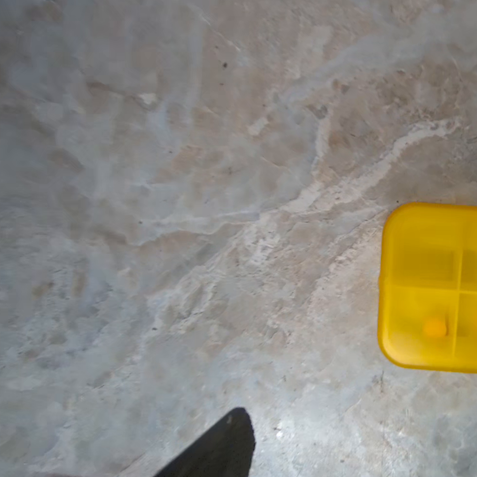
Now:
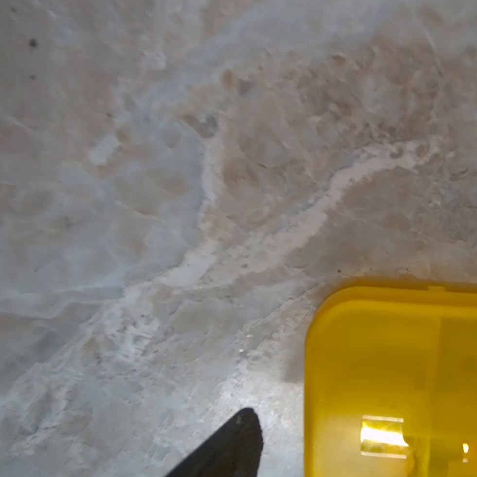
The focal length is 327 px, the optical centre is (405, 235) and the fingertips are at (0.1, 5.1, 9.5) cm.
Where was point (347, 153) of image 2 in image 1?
[405, 127]
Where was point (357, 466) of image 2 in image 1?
[412, 319]
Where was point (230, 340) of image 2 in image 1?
[325, 249]
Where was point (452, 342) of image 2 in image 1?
[471, 233]
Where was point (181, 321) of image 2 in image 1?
[294, 236]
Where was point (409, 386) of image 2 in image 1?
[444, 264]
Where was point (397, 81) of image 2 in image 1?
[435, 85]
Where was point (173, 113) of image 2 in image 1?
[301, 104]
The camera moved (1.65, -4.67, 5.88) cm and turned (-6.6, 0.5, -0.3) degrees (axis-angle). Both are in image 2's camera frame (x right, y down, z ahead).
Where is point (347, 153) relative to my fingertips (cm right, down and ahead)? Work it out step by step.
In image 1: (405, 127)
Lens distortion: small, but non-square pixels can throw off triangulation
Depth ≈ 10.2 cm
Right of the camera ≈ -1.8 cm
Down from the camera ≈ -2.4 cm
From the fingertips = (right, down, depth) - fingertips = (-1.8, -2.4, 10.2) - (0.1, 5.1, 9.5) = (-1.9, -7.5, 0.7) cm
Is that point where the fingertips would close? no
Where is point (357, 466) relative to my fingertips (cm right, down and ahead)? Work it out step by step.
In image 1: (412, 319)
Lens distortion: small
Without the rotation = (412, 319) rotated by (6.6, -0.5, 0.3) degrees = (409, 280)
Parallax in y = 280 - 466 = -186 px
Pixels from centre = 280 - 235 = 45 px
Depth = (focal length · move down - pixels from centre · move ahead) / parallax = (327 · (-4.67) - 45 · 5.88) / (-186) = (-1527.09 - 264.6) / (-186) = -1791.69 / (-186) = 9.6 cm
Right of the camera ≈ -1.4 cm
Down from the camera ≈ 6.2 cm
From the fingertips = (right, down, depth) - fingertips = (-1.4, 6.2, 9.6) - (0.1, 5.1, 9.5) = (-1.5, 1.1, 0.1) cm
Is that point where the fingertips would close? maybe
